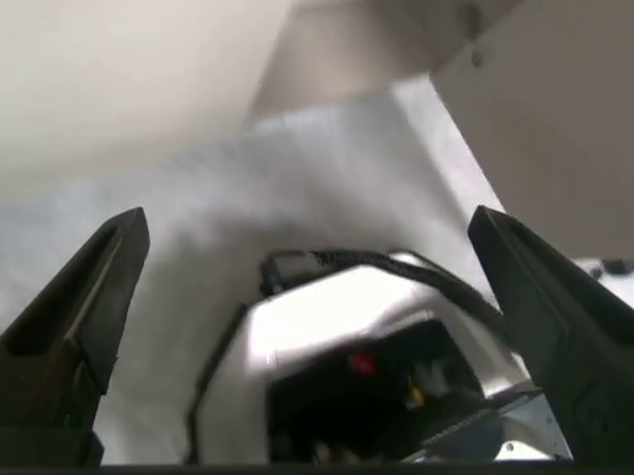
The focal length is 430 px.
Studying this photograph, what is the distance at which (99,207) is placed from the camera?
70.0 centimetres

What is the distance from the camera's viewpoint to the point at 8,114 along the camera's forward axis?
33.2cm

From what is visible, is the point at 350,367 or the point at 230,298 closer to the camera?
the point at 350,367

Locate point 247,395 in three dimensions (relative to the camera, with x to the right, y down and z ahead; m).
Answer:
(-0.084, 0.187, 0.511)

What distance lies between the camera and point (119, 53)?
31.5cm

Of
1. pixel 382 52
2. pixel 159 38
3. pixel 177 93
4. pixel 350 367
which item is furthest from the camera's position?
pixel 382 52

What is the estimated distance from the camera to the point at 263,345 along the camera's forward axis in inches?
20.82

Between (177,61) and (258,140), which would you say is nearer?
(177,61)

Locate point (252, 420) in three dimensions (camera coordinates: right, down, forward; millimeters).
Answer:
(-77, 214, 505)

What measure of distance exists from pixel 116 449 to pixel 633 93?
0.889 m

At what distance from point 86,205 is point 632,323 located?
75.1 cm

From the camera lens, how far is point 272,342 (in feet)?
1.749

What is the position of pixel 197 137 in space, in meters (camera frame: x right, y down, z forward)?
(-0.169, -0.140, 0.600)

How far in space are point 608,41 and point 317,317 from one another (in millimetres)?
498

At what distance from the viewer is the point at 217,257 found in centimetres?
75.6

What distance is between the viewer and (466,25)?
2.397 ft

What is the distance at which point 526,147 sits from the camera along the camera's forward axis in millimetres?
744

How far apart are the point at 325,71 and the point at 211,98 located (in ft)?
0.865

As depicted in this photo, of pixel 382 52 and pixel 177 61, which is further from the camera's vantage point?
pixel 382 52

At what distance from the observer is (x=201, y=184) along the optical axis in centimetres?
76.0

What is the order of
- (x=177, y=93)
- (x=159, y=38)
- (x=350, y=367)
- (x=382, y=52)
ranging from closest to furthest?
(x=159, y=38)
(x=177, y=93)
(x=350, y=367)
(x=382, y=52)

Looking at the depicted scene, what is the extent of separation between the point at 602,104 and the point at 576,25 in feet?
0.360

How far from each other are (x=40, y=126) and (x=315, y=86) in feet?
1.347
